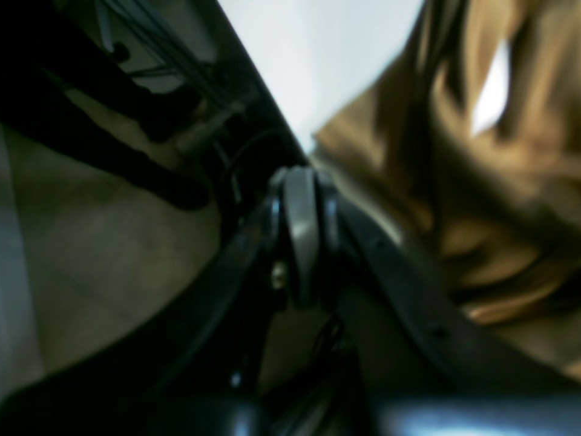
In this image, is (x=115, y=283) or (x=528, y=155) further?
(x=115, y=283)

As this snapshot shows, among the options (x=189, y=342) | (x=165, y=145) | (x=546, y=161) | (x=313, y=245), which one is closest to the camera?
(x=189, y=342)

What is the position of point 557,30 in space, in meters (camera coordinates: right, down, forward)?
(0.124, -0.087, 0.144)

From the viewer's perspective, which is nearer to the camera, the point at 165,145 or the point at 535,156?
the point at 535,156

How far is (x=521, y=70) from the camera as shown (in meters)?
0.149

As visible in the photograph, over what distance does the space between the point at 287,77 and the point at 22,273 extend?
1646 millimetres

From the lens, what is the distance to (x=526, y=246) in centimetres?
14.0

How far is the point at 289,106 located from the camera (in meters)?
0.183

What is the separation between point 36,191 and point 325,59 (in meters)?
1.690

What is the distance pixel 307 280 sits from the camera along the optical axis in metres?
0.095

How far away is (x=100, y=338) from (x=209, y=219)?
586 millimetres

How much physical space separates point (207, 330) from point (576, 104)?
0.181 m

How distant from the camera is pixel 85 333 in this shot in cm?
126.3

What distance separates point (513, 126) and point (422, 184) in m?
0.049

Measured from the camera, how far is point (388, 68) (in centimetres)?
16.7

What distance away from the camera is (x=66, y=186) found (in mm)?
1423

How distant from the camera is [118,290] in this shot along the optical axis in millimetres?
1254

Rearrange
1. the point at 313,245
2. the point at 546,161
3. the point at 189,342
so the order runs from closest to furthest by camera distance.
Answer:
the point at 189,342
the point at 313,245
the point at 546,161

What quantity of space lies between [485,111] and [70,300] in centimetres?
152.2

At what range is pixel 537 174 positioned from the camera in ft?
0.468

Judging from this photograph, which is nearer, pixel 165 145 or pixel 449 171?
pixel 449 171

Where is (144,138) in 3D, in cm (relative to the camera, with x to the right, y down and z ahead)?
(-51.2, -28.0, 121.3)

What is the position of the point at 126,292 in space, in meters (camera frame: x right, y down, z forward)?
(-0.590, 0.269, 1.243)
